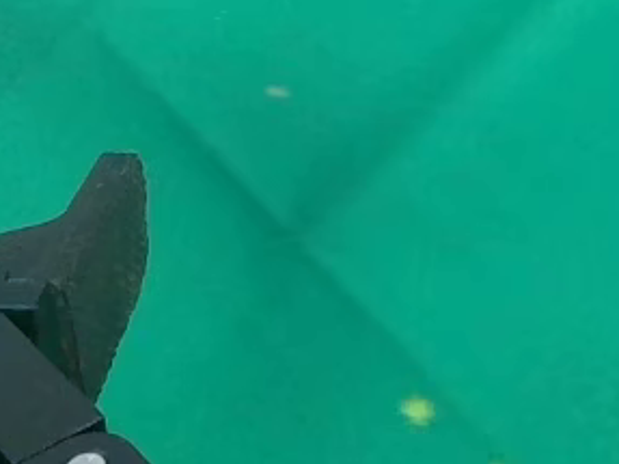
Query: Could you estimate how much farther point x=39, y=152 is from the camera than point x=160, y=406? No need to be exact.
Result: 4 in
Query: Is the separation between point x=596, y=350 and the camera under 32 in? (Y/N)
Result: Y
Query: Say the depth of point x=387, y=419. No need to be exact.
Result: 20 in
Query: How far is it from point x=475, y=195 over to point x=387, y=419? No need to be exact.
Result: 5 in
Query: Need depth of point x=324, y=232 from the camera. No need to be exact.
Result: 21 in
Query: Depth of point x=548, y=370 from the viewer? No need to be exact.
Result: 19 in
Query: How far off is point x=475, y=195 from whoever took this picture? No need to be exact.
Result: 20 in
